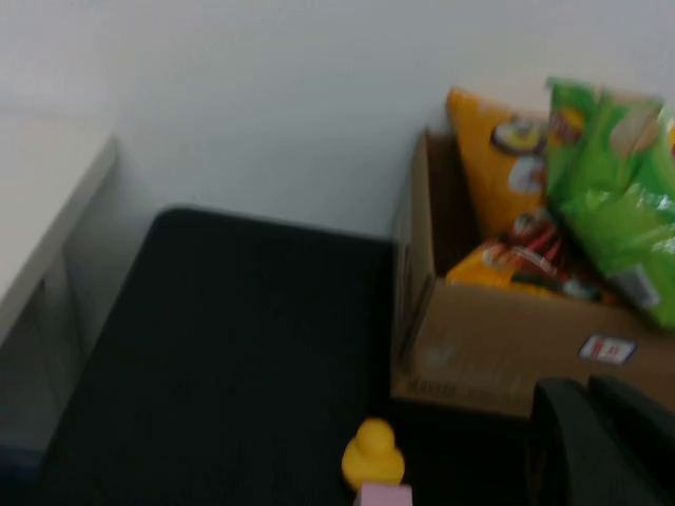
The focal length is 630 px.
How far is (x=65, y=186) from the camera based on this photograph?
0.569 meters

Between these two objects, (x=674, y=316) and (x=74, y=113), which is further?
(x=74, y=113)

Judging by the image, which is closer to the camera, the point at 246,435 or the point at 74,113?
the point at 246,435

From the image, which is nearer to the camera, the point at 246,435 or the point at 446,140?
the point at 246,435

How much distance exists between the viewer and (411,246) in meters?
0.546

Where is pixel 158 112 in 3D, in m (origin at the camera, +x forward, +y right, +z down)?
(0.618, -0.169, -0.144)

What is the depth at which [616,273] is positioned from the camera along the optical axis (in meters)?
0.421

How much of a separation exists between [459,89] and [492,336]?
0.240 metres

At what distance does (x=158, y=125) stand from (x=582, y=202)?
40.8 centimetres

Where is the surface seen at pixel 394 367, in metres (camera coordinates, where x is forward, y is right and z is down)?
(0.541, 0.052, 0.090)

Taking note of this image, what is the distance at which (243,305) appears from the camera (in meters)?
0.596

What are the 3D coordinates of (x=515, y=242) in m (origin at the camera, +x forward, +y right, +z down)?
(0.447, 0.127, -0.013)

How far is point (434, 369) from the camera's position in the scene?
0.503m

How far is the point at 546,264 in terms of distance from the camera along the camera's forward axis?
45.2 cm

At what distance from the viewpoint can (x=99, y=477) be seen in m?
0.452

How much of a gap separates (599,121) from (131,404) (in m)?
0.389

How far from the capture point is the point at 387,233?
0.698m

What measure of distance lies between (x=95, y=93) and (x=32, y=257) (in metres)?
0.186

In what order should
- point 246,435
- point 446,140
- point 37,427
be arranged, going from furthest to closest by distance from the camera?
point 37,427 → point 446,140 → point 246,435

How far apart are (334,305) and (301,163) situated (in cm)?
14.9

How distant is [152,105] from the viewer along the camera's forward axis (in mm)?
614

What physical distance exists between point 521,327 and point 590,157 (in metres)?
0.136

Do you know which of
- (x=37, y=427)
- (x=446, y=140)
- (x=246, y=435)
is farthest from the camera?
(x=37, y=427)
